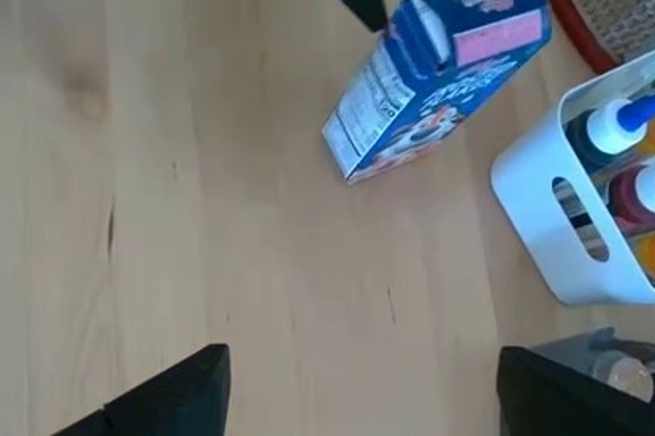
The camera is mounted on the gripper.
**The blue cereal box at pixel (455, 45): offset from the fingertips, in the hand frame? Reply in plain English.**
0.05 metres right, 0.07 metres up and 0.15 metres forward in the hand's frame.

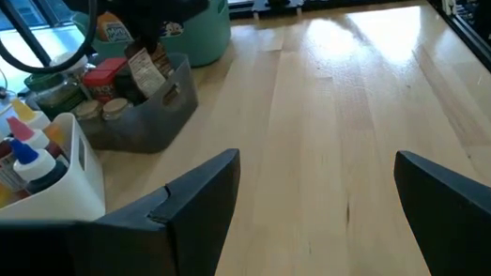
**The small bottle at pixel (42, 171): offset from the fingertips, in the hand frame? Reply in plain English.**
0.24 metres left, 0.09 metres down and 0.14 metres forward in the hand's frame.

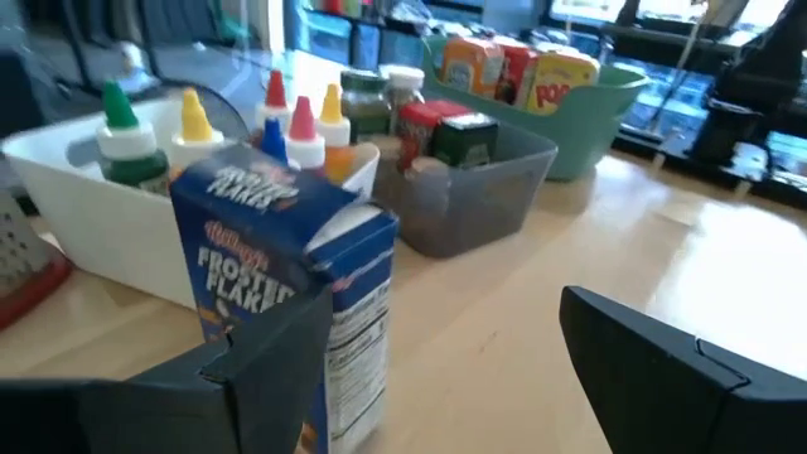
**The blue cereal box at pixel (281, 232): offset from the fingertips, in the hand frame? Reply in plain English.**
0.05 metres left, 0.02 metres up and 0.01 metres forward in the hand's frame.

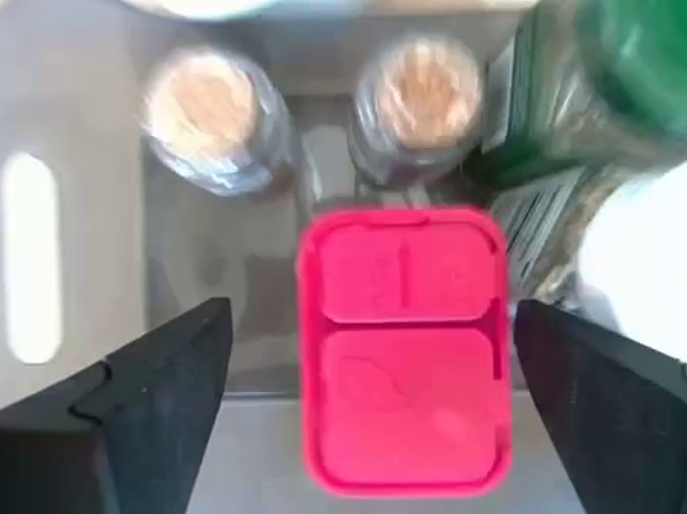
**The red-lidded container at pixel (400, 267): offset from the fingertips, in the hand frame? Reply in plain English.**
0.00 metres right, 0.02 metres up and 0.02 metres back in the hand's frame.

